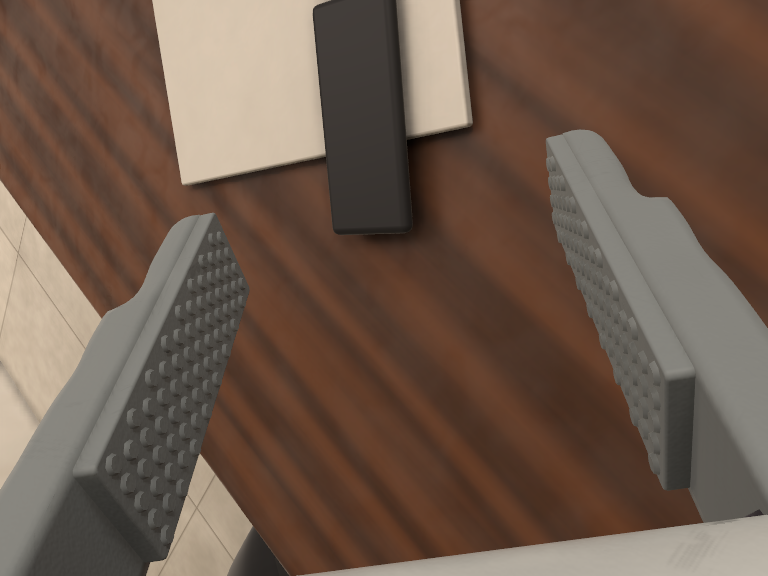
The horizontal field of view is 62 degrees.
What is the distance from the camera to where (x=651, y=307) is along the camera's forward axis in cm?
8.2

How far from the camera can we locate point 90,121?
580 millimetres

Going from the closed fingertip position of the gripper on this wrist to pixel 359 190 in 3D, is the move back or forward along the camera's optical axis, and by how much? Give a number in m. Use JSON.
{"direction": "forward", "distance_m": 0.240}

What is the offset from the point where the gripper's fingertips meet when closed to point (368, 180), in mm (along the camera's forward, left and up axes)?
(234, 10, 46)

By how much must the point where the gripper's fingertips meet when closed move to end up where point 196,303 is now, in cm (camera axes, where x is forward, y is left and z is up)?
(-2.3, 3.6, -2.1)

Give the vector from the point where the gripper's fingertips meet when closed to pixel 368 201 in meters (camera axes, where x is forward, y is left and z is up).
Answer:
(0.237, 0.010, 0.033)

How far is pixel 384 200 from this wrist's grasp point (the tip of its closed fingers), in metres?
0.232

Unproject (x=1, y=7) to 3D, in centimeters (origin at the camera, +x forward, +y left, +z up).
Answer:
(64.2, 38.6, 28.3)

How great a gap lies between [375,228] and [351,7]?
0.127 m

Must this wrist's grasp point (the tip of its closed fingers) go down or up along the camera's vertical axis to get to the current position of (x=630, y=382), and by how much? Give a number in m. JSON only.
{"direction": "down", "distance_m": 0.032}

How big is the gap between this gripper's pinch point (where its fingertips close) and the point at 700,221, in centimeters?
20.6

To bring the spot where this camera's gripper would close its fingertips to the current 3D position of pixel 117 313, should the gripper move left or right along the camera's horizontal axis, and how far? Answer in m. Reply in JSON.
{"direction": "left", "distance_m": 0.048}

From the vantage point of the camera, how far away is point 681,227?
9.3 centimetres

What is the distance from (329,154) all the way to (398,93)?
61mm

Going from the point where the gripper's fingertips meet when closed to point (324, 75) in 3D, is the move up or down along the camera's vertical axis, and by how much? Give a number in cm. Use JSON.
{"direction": "up", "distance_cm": 11.0}

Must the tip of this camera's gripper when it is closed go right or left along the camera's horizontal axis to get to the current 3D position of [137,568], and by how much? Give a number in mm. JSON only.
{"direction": "left", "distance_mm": 37}

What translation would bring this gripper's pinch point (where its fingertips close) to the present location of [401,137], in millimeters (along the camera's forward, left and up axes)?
(218, -10, 67)

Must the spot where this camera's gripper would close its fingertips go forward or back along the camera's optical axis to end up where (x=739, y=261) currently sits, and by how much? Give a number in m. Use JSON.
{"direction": "forward", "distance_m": 0.140}

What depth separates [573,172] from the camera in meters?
0.114

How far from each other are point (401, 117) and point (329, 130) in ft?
0.171
